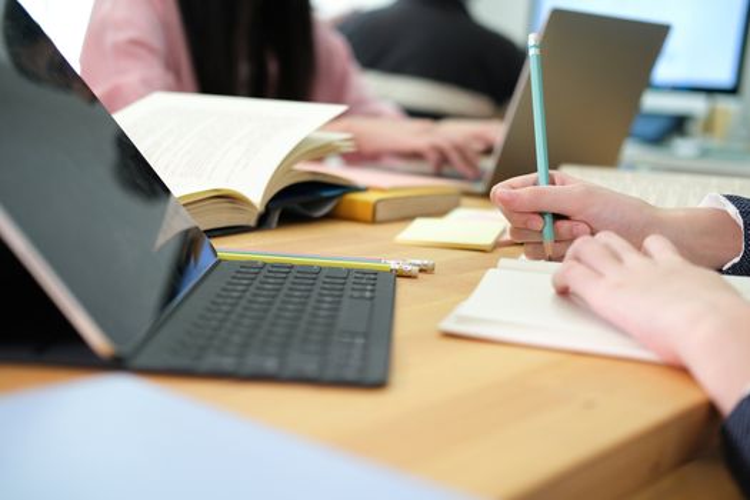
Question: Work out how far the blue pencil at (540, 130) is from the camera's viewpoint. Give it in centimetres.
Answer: 97.0 cm.

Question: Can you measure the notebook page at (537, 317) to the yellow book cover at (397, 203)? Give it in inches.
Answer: 16.8 in.

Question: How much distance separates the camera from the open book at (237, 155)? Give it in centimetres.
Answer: 111.8 cm.

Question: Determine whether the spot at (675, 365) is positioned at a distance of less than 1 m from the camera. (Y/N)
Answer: Y.

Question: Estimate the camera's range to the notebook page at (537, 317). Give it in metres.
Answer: 0.810 m.

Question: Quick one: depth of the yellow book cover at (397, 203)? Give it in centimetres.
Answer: 121.8 cm.

